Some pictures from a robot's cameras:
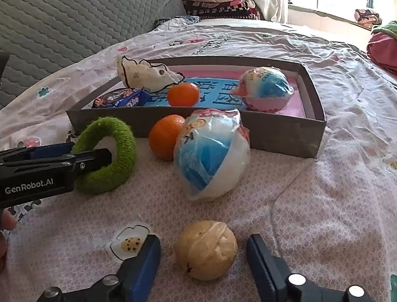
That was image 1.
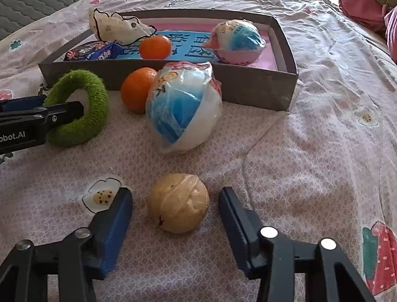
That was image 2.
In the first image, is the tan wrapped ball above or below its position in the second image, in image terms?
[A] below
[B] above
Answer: A
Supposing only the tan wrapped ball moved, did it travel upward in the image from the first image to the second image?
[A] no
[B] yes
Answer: B
